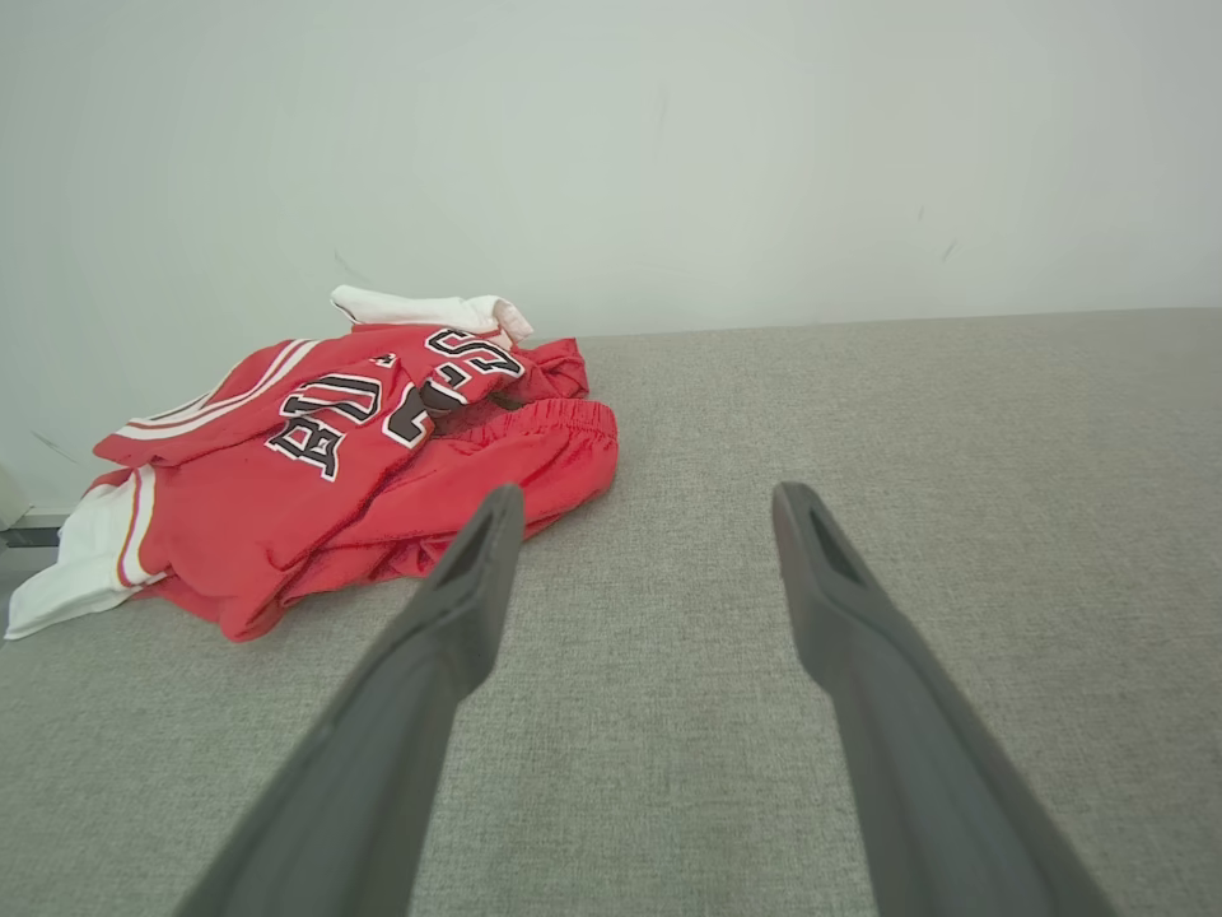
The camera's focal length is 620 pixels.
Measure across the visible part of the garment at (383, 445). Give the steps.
Real span ~ 32.5 cm
Edges: (31, 579), (582, 370)
Span in the image = sqrt((582 - 31)**2 + (579 - 370)**2) = 589 px
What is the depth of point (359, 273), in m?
0.62
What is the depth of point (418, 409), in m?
0.31
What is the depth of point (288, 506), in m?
0.28
